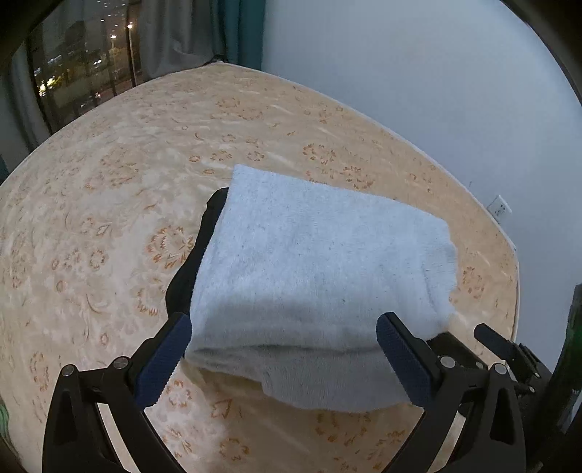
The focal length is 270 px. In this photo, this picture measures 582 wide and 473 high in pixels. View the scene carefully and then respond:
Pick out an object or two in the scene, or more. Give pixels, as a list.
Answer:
- pale blue fluffy sweater (313, 277)
- black garment (196, 266)
- beige flowered bedspread (109, 226)

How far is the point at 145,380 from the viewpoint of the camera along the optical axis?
6.5 cm

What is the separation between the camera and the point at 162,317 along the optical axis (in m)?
0.264

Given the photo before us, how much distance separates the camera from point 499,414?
49 mm

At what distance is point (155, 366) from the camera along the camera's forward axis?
0.072m

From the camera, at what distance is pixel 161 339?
0.082 m

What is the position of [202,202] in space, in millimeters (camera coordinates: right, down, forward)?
(-122, -65, 346)

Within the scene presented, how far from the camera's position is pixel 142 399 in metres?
0.061

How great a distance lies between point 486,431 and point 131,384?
96mm

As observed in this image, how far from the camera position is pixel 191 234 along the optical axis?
0.321m

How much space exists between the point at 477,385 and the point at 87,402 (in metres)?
0.113

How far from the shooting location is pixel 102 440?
42mm

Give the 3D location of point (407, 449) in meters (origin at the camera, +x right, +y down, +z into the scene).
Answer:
(0.024, 0.042, 0.043)

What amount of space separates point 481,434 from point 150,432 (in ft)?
0.257
